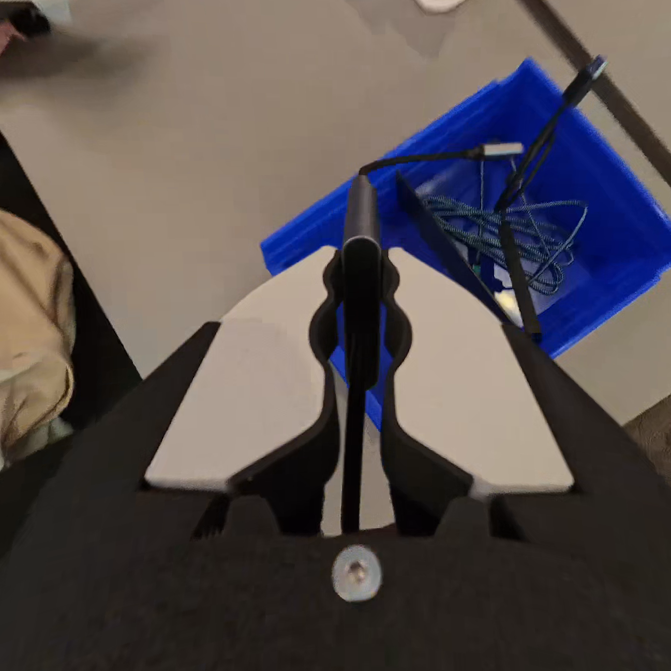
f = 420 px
20 centimetres — is the point at (x=545, y=10) closer than that to the camera? no
Now determine: the silvery plug at pixel (x=502, y=149) or the slim dark USB hub at pixel (x=361, y=234), which is farther from the camera? Answer in a sentence. Measured from the camera, the farther of the silvery plug at pixel (x=502, y=149) and the slim dark USB hub at pixel (x=361, y=234) is the silvery plug.
Can you tell how far the point at (x=256, y=337) is from the camera? Round it. Answer in a sentence. By my estimate, the point at (x=256, y=337) is 9 centimetres from the camera.
How far does the point at (x=256, y=337) sit from the silvery plug at pixel (x=502, y=149)? Round it. Answer in a sentence. The point at (x=256, y=337) lies at a distance from the silvery plug at pixel (x=502, y=149) of about 34 centimetres.
